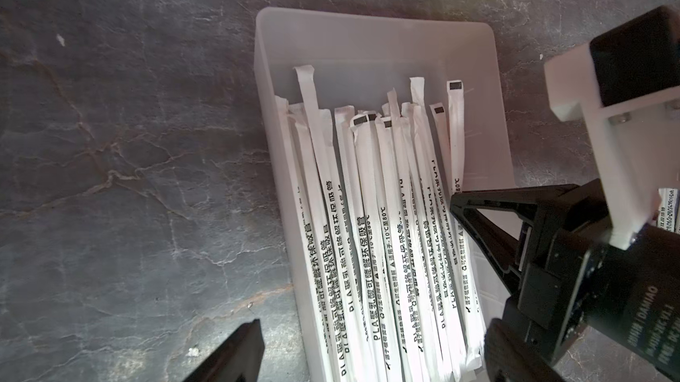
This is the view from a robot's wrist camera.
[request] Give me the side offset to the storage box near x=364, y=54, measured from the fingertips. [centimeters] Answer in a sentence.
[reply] It comes to 0.5cm left.
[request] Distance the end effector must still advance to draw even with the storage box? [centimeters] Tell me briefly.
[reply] Close to 17.6cm.
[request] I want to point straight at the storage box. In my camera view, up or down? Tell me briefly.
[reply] Up, toward the storage box.
